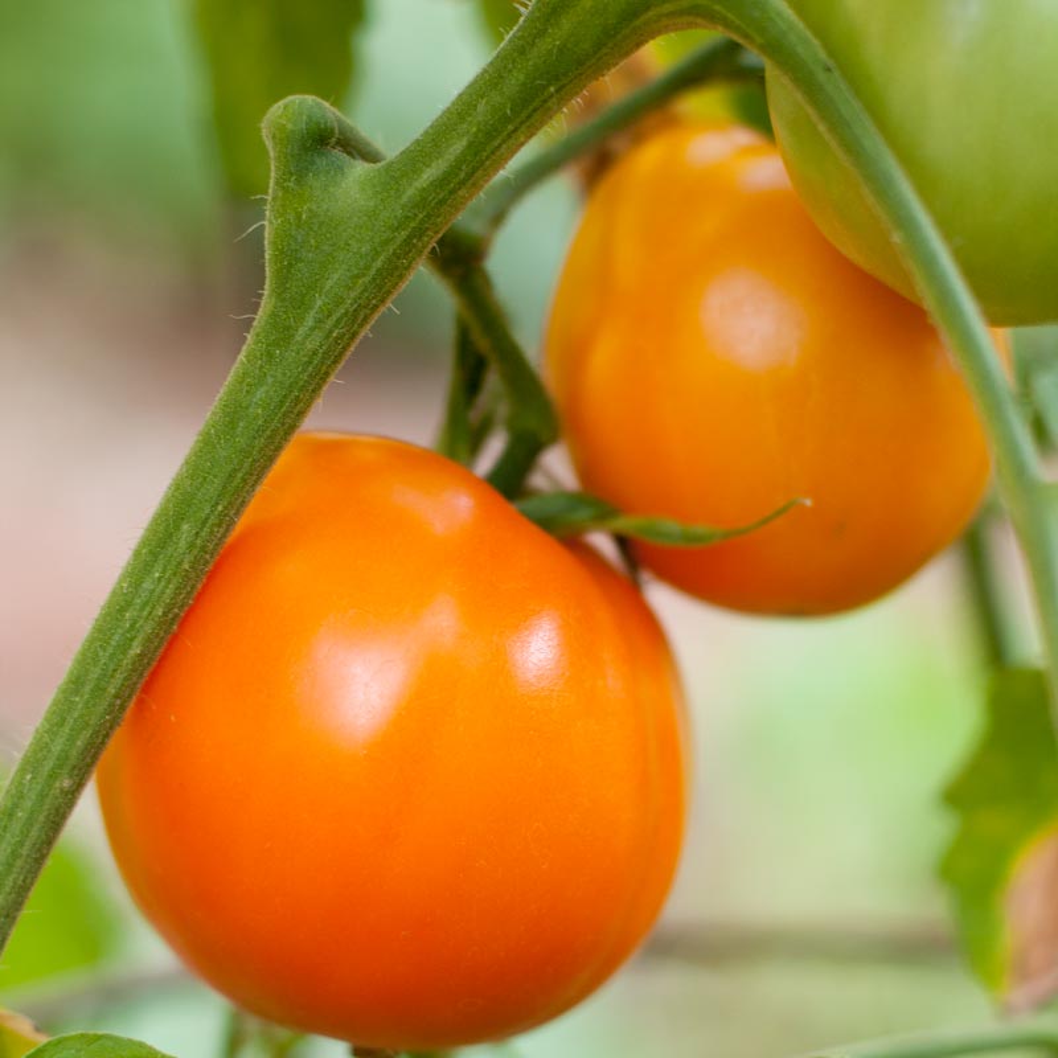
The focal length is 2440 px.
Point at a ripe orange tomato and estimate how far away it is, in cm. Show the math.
Location: (400, 757)
Endpoints: (378, 439), (426, 1048)
Span in pixels = √((426 - 378)² + (1048 - 439)²) = 611 px
Real span ≈ 6.7 cm
Distance from the camera = focal length × real span / span in pixels = 2440 × 6.7 / 611 = 26.8 cm
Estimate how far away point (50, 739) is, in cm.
25.2
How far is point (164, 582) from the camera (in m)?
0.254
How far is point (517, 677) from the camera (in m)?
0.267
